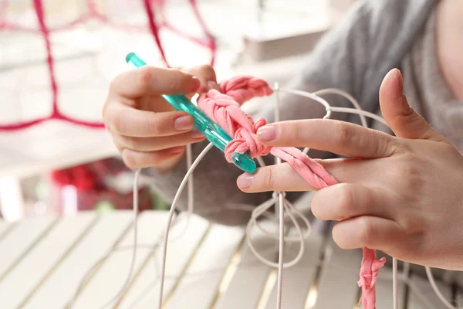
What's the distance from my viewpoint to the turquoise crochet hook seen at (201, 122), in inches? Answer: The turquoise crochet hook seen at (201, 122) sits about 17.5 inches away.
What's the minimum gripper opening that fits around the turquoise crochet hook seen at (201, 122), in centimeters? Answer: My estimate is 0.9 centimeters.
